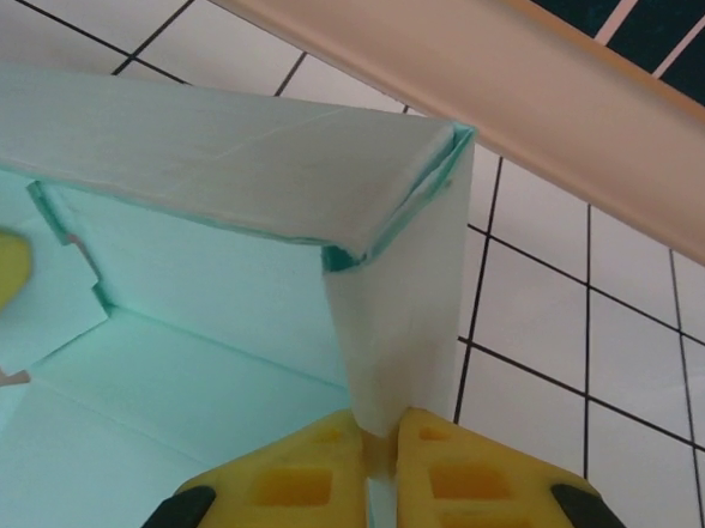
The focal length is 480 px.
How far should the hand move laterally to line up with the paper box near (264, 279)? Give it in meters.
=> Around 0.035 m left.
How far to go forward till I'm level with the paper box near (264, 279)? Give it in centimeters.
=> Close to 6.4 cm.
